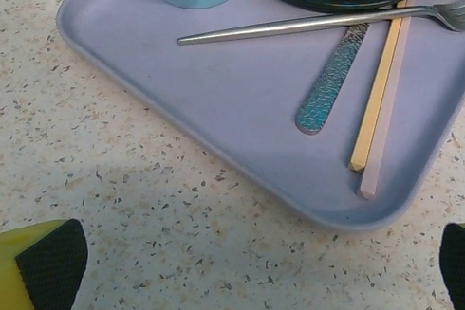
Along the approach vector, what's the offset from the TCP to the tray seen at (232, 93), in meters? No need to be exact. 0.11
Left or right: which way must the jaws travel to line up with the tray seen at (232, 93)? left
